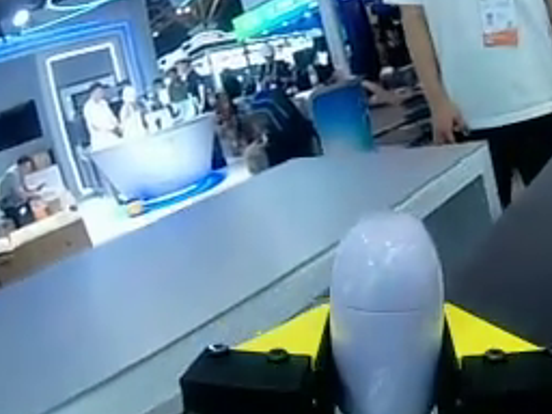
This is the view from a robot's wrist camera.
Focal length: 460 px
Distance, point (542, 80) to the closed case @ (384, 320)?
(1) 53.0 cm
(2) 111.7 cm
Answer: (2) 111.7 cm
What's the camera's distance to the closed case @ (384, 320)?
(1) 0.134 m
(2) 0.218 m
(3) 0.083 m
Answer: (3) 0.083 m
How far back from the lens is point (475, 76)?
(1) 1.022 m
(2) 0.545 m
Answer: (1) 1.022 m
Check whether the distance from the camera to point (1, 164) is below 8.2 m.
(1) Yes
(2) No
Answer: (1) Yes
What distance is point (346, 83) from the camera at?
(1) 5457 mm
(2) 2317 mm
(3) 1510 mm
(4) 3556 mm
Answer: (4) 3556 mm
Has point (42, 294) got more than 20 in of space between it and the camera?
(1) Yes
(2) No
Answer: (1) Yes
